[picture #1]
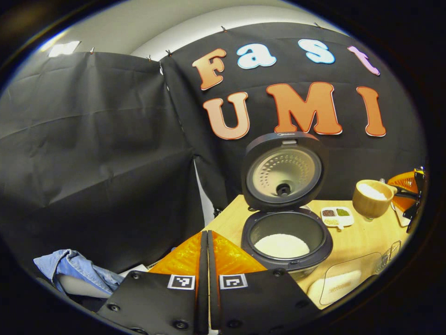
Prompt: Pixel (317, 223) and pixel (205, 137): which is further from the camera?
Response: pixel (205, 137)

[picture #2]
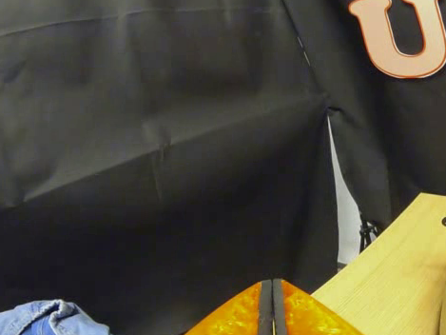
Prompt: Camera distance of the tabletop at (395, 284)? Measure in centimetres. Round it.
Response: 48 centimetres

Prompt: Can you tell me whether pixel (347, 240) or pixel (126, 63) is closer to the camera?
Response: pixel (126, 63)

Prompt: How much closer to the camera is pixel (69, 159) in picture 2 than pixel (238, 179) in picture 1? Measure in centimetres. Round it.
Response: 45 centimetres

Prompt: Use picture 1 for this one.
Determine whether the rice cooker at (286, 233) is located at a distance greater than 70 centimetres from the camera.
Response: no

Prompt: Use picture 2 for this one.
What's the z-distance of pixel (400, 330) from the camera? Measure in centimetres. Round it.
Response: 36 centimetres

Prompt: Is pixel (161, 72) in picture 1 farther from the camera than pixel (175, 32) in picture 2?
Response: yes

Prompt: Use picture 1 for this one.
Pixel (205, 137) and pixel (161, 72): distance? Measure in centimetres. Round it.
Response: 83 centimetres

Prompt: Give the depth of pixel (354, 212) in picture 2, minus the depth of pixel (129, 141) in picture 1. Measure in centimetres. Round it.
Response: 55 centimetres

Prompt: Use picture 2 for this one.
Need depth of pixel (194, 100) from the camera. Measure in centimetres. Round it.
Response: 78 centimetres

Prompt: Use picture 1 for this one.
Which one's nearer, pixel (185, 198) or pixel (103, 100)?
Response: pixel (103, 100)

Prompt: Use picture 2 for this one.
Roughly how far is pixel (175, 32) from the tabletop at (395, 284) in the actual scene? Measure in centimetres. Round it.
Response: 86 centimetres

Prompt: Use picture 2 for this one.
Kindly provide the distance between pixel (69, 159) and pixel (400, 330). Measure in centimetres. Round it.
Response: 73 centimetres

